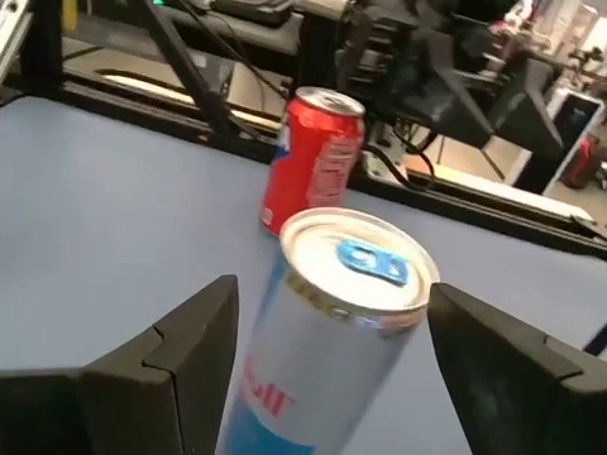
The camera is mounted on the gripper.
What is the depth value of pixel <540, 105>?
About 285 mm
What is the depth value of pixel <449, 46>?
About 262 mm
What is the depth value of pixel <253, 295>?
About 294 mm
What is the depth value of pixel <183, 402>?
About 66 mm
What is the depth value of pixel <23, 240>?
About 279 mm
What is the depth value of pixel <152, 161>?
About 412 mm
